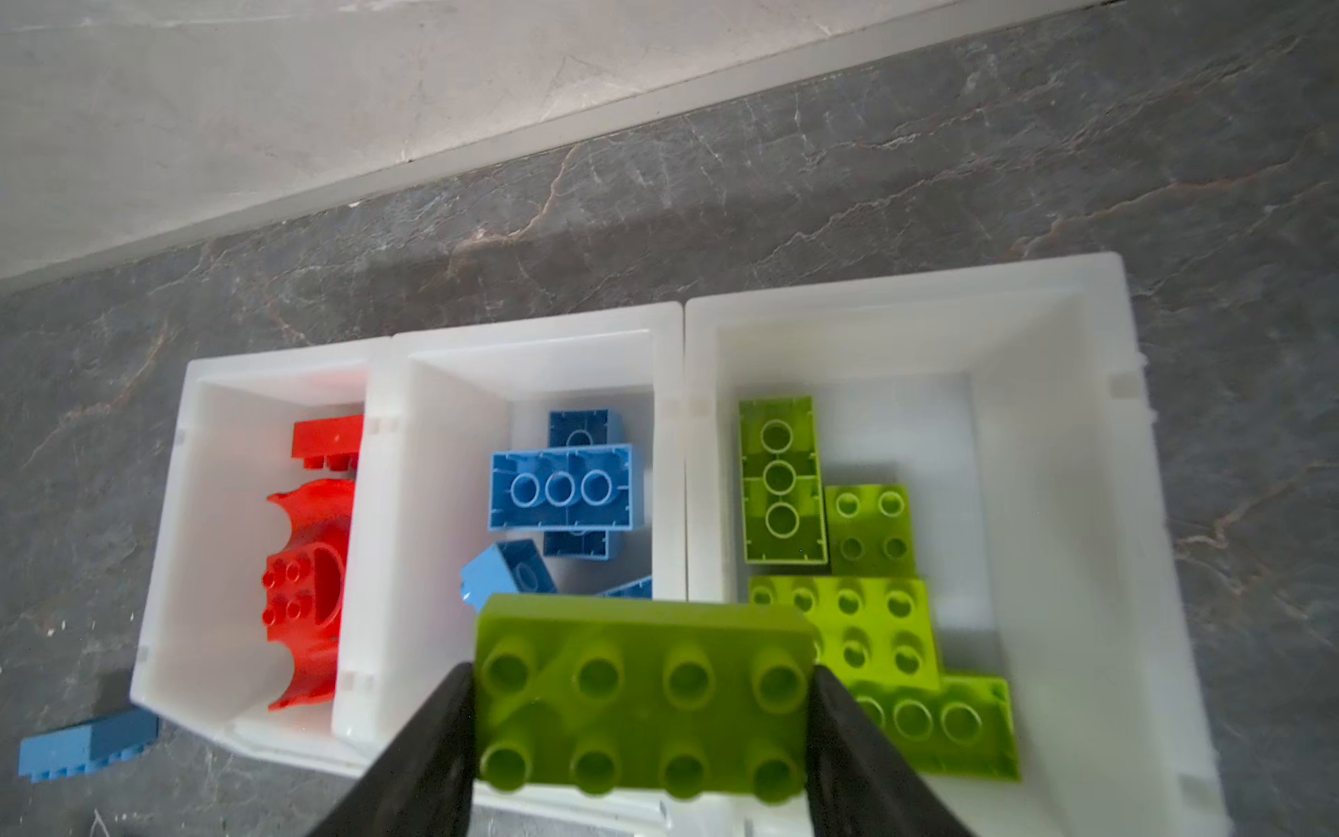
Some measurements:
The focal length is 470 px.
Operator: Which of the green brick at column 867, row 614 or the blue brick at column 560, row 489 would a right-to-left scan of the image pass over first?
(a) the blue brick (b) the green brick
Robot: (b)
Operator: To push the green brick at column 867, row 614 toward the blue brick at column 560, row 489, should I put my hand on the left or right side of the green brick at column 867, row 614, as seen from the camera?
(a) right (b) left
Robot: (a)
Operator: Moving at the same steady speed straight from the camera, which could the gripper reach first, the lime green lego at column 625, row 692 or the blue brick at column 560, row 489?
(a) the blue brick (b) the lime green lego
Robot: (b)
